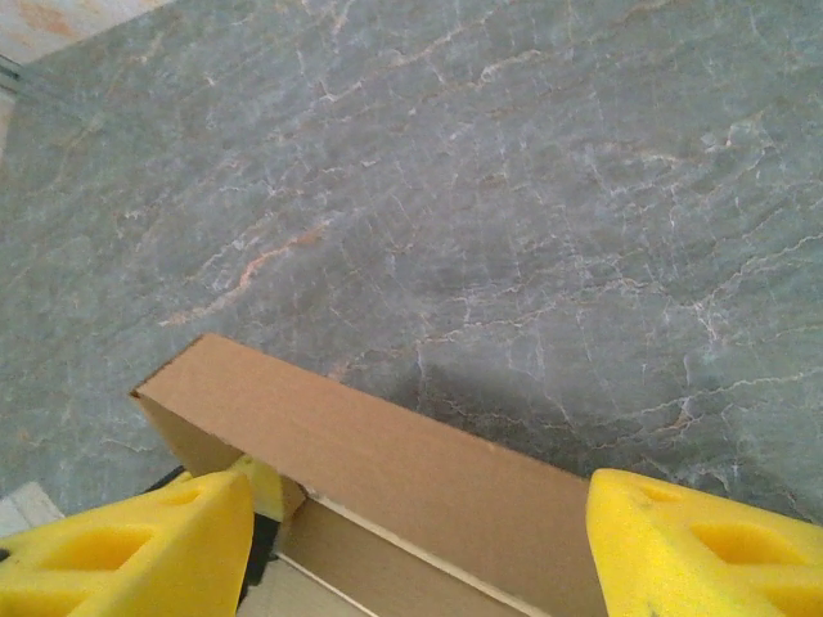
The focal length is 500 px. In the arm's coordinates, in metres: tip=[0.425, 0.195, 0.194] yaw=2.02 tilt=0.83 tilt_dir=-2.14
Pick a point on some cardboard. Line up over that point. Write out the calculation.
Cardboard: at (490, 513)
Where the gripper would land: (533, 464)
Error right in the image: about -0.010 m
Error up in the image: about -0.014 m
Image right, in the arm's axes = (cos(yaw), sin(yaw)) = (cos(2.02), sin(2.02)) = (-0.434, 0.901)
Image up, in the arm's axes = (-sin(yaw), cos(yaw)) = (-0.901, -0.434)
Move = error right * image right + error up * image up = -0.010 * (-0.434, 0.901) + (-0.014) * (-0.901, -0.434) = (0.017, -0.003) m
New position = tip + move = (0.425, 0.195) + (0.017, -0.003) = (0.442, 0.192) m
Distance to move = sqrt(0.017^2 + (-0.003)^2) = 0.017 m
Lined up already (within 0.02 m)? 0.017 < 0.02, so yes
